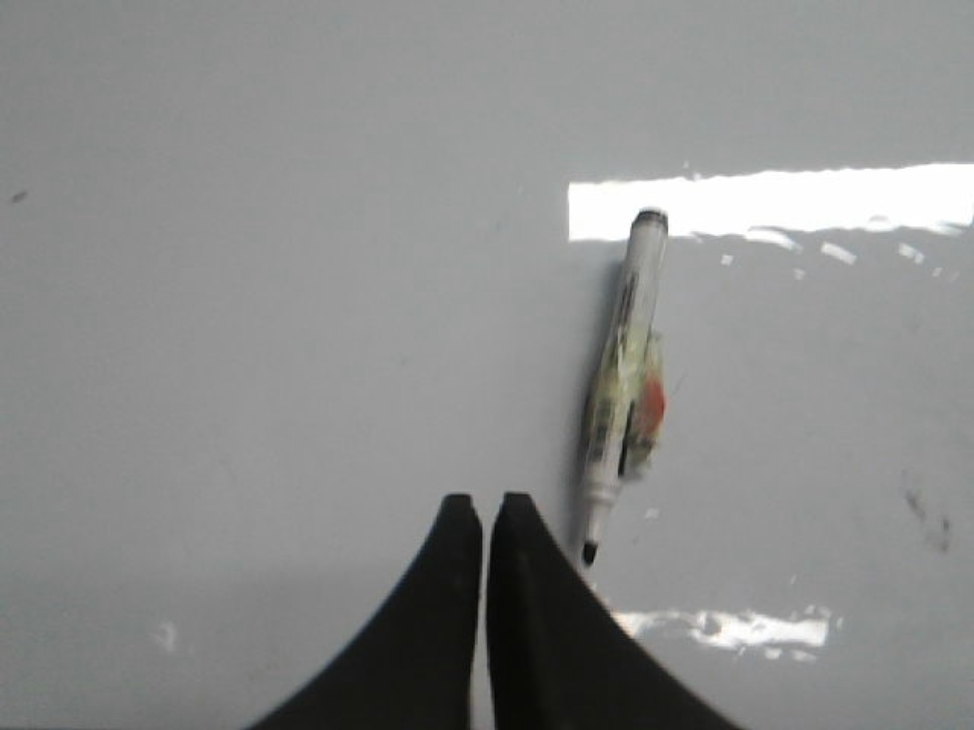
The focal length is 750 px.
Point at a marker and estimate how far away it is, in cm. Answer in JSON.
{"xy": [627, 402], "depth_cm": 27.9}
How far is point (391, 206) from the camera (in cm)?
33.4
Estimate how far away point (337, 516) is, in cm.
28.6
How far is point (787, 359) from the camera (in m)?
0.310
